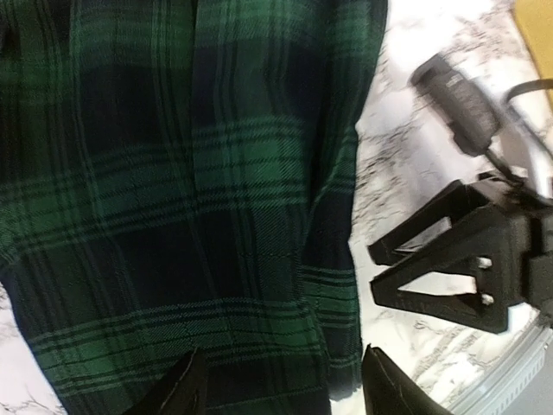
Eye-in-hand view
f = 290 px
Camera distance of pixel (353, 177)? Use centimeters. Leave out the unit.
16.8
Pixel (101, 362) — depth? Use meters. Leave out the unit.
0.120
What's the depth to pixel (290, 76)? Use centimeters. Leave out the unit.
13.1
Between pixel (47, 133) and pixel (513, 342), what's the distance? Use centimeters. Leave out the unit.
47.0
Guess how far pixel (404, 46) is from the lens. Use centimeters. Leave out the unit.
20.2
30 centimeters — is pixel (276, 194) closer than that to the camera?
Yes
